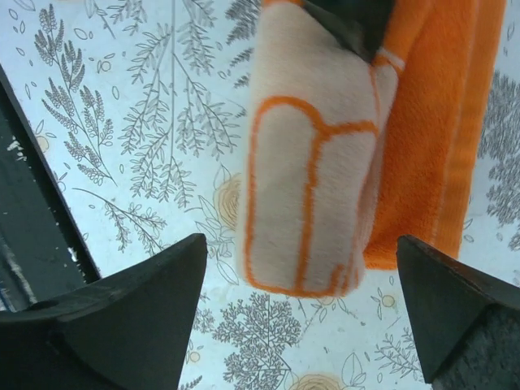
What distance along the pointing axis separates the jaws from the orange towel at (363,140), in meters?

I'd say 0.038 m.

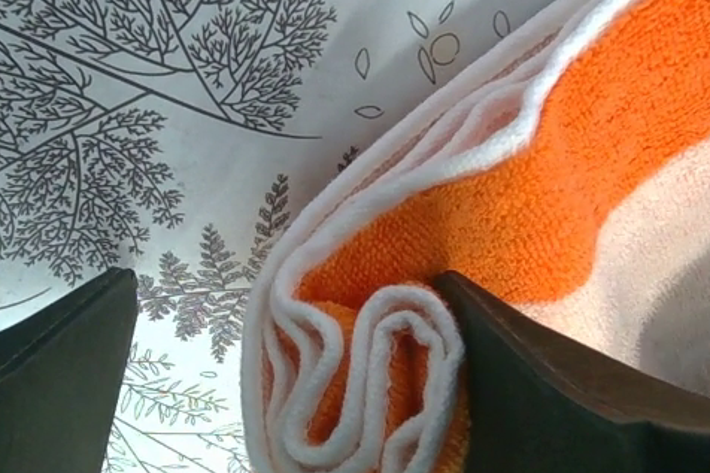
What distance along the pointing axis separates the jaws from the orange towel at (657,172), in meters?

I'd say 0.026 m.

